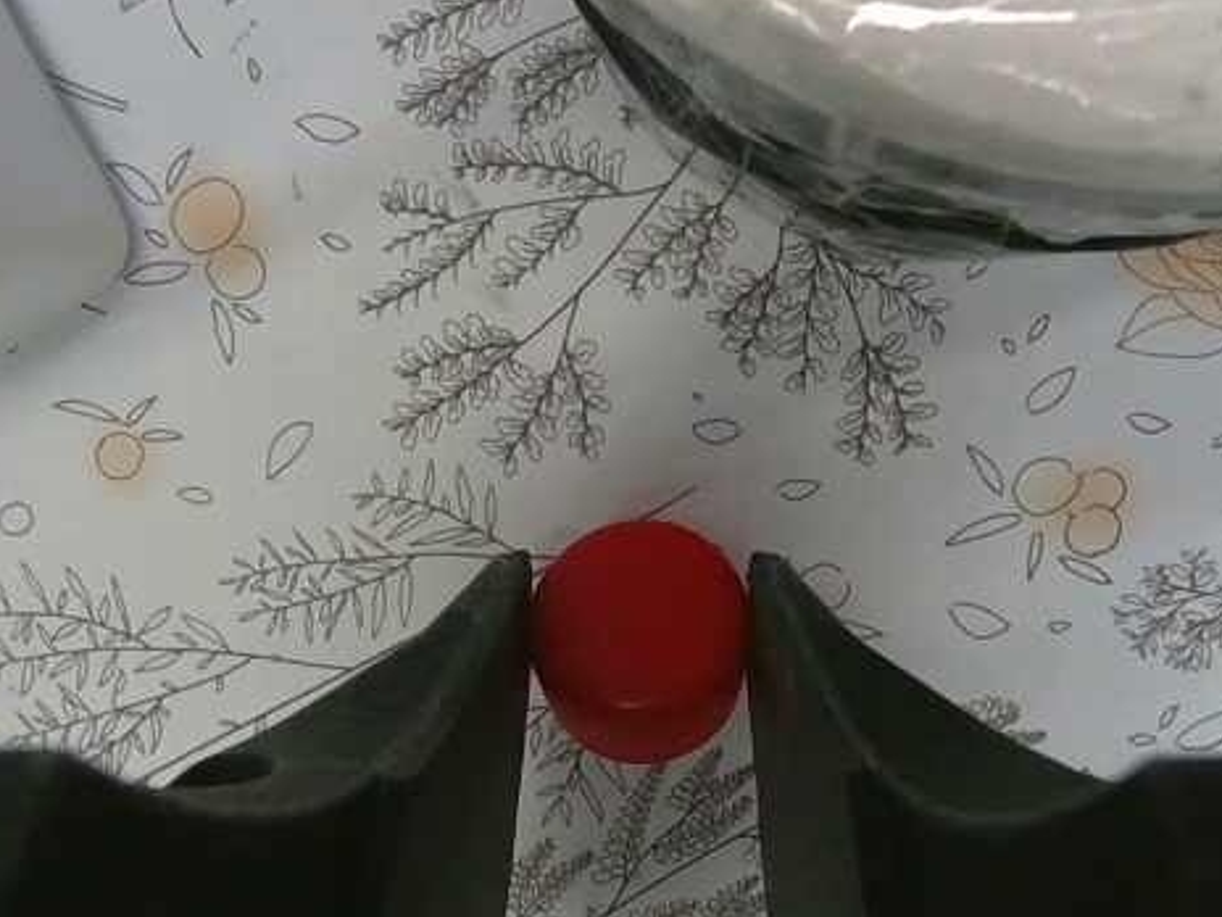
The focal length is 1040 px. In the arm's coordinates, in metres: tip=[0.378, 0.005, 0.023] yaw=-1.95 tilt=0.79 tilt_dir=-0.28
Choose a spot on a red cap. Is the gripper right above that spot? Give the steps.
Red cap: pixel (641, 615)
Going straight down, the gripper lands at: (641, 582)
Error right in the image: about 0.000 m
Error up in the image: about -0.004 m
Image right, in the arm's axes = (cos(yaw), sin(yaw)) = (cos(-1.95), sin(-1.95)) = (-0.370, -0.929)
Image up, in the arm's axes = (-sin(yaw), cos(yaw)) = (0.929, -0.370)
Move = error right * image right + error up * image up = 0.000 * (-0.370, -0.929) + (-0.004) * (0.929, -0.370) = (-0.004, 0.001) m
New position = tip + move = (0.378, 0.005) + (-0.004, 0.001) = (0.374, 0.006) m
Length of the move = sqrt((-0.004)^2 + 0.001^2) = 0.004 m
Lined up (within 0.02 m)? 0.004 < 0.02, so yes
